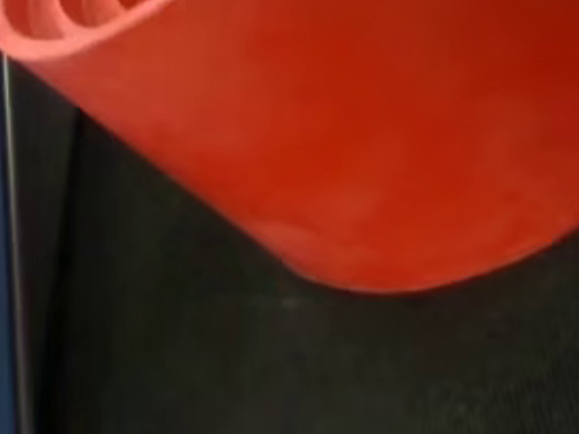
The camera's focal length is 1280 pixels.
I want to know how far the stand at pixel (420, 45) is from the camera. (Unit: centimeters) 12.3 cm.
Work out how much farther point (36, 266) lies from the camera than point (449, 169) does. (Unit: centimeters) 6.1 cm.
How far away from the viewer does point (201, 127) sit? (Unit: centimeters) 13.4 cm.
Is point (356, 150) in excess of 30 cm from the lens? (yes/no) No.
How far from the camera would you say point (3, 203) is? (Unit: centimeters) 18.8 cm.
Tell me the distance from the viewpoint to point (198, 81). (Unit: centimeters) 12.8 cm.
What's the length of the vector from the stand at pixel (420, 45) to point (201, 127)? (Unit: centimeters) 2.5 cm.
